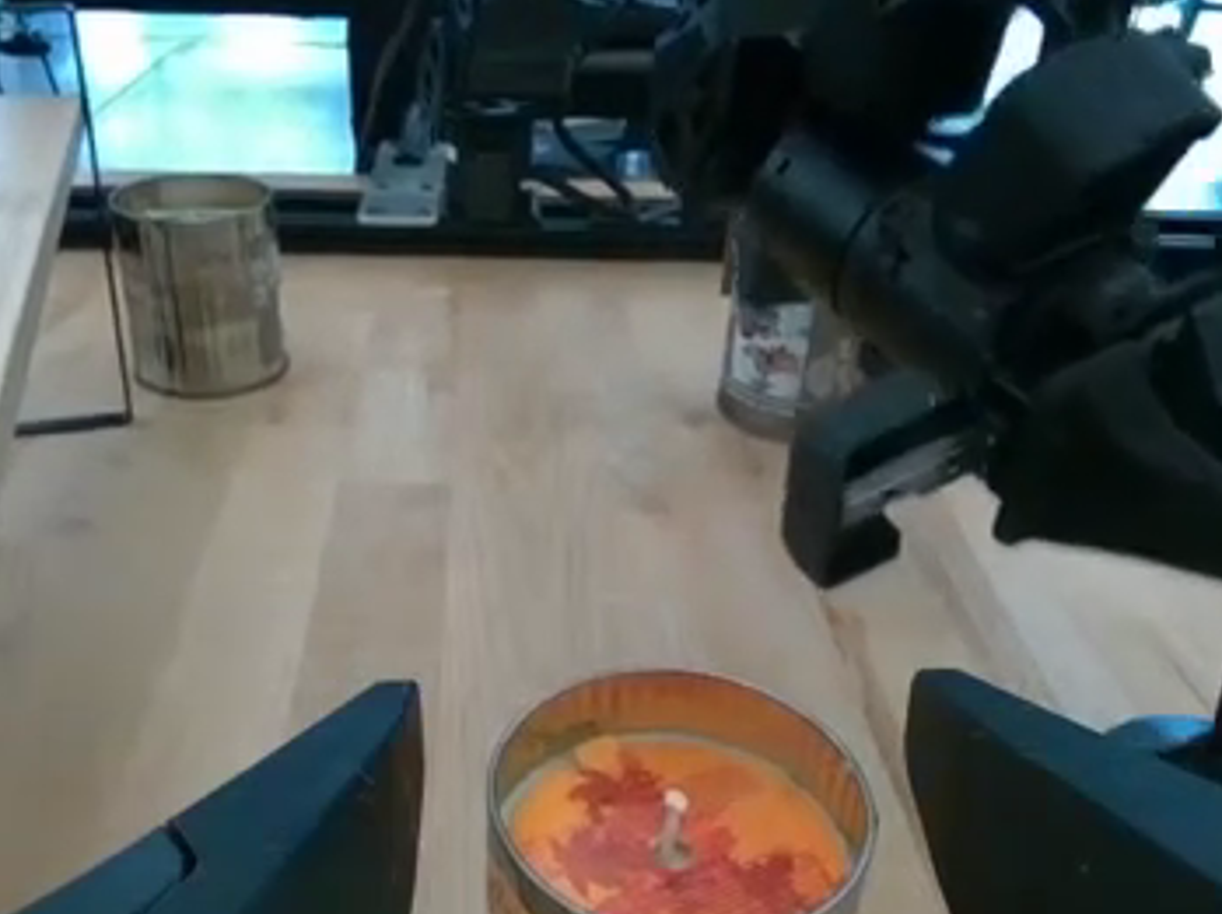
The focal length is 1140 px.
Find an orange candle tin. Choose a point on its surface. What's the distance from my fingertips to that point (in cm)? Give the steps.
Where the fingertips would meet: at (657, 713), depth ~ 11.0 cm
Orange candle tin: at (677, 800), depth ~ 23.9 cm
Ahead = object depth - fingertip depth = 23.9 - 11.0 = 12.9 cm
Right of the fingertips ~ 1.6 cm
Down from the fingertips ~ 4.1 cm
Straight-line distance = sqrt(ahead**2 + right**2 + down**2) = sqrt(12.9**2 + 1.6**2 + 4.1**2) = 13.6 cm
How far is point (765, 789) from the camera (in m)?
0.24
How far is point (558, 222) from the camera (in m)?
0.75
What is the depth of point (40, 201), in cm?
33.8
